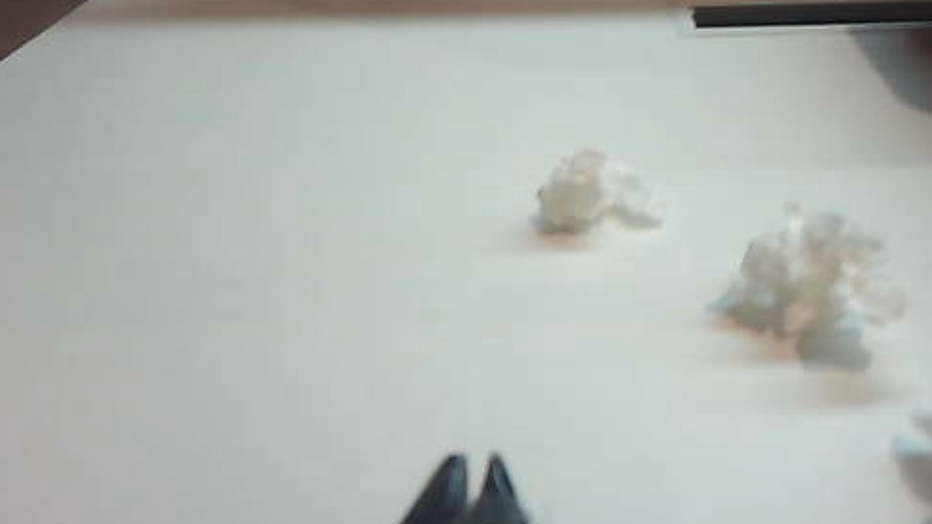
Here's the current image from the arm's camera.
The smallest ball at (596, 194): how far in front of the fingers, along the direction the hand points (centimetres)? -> 28.7 cm
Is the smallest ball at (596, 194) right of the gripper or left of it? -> right
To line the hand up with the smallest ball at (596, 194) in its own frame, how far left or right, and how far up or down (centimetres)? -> right 2.4 cm / down 14.4 cm
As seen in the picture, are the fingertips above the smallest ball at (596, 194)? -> no
